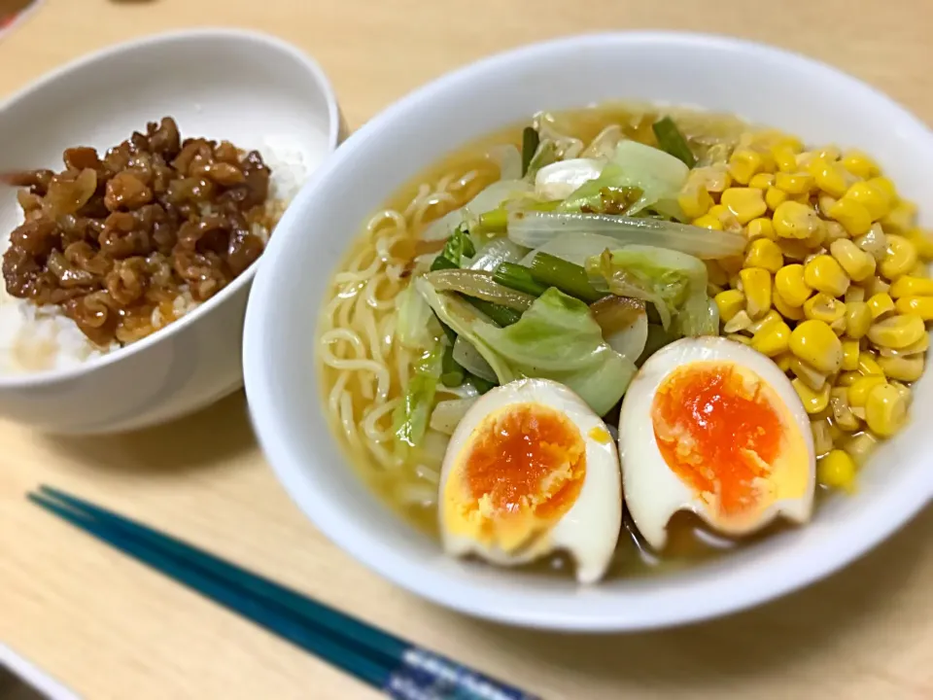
> I'm curious how wide the egg yolk near <727, 437> is.
approximately 1.1in
> Planning a pinch grasp: is the egg white near <652, 466> narrower than the 3in finger gap? (Y/N)
Y
> How far does the egg white near <652, 466> lie from the point of view of this shot?
approximately 10.3in
